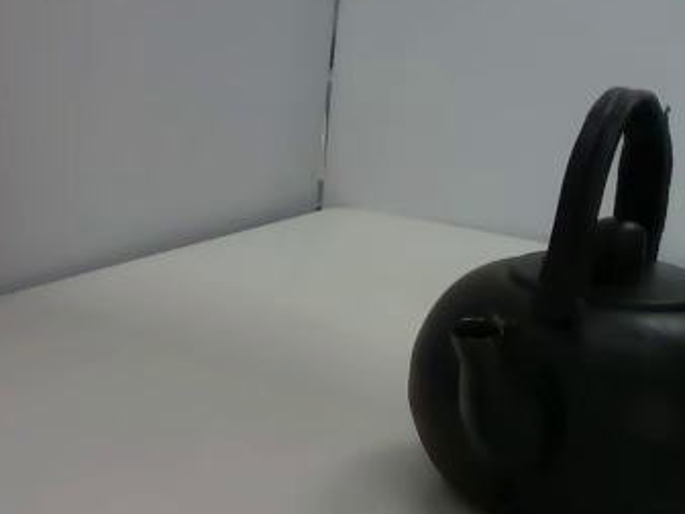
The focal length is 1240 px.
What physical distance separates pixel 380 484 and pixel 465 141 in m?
0.519

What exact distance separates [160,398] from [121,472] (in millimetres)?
81

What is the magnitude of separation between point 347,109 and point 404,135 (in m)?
0.053

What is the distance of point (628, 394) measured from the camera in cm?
41.3

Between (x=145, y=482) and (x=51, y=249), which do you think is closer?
(x=145, y=482)

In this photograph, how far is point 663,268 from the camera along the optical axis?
0.477 m

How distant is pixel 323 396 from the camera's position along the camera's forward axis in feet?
1.866

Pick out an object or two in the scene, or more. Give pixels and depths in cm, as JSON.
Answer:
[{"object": "teapot", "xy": [602, 398], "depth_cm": 41.2}]

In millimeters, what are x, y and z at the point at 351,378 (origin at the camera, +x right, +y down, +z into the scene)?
(4, 59, 598)

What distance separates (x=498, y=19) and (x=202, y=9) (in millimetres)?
240

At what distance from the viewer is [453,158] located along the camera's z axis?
3.177ft

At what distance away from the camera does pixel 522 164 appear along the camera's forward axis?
94.6 cm

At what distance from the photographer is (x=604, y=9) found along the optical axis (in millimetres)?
900

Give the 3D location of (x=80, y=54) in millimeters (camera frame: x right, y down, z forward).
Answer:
(-151, -117, 708)

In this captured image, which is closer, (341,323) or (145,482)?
(145,482)

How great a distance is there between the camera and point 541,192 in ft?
3.102

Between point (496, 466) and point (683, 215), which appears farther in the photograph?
point (683, 215)

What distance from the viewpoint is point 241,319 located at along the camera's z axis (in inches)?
26.64
